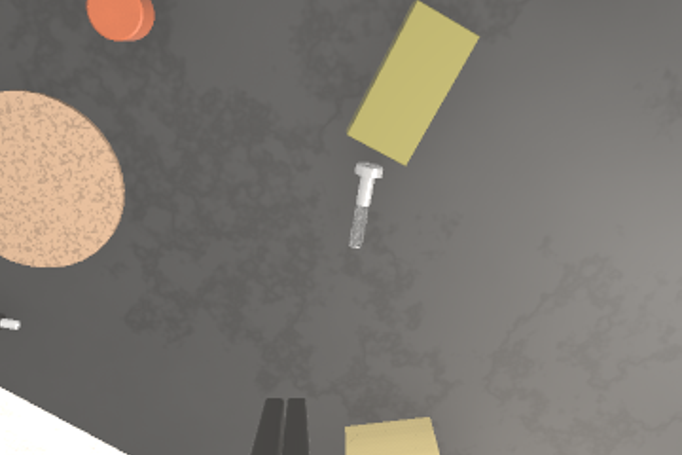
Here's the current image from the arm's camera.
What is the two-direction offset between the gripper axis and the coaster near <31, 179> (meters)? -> 0.156m left, then 0.009m up
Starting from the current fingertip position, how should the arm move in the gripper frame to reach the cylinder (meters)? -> 0.089m left, then 0.095m up, then 0.196m forward
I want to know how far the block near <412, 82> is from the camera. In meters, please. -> approx. 0.295m
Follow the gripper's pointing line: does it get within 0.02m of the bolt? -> no
